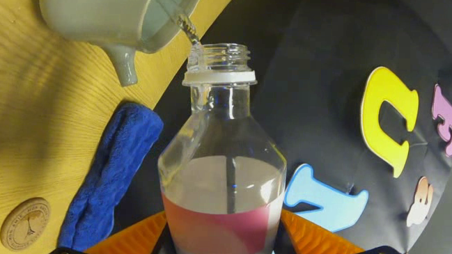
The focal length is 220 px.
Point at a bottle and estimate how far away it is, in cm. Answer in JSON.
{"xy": [222, 161], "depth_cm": 8.7}
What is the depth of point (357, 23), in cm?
52.9
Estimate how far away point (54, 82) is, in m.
0.146
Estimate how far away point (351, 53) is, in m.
0.523
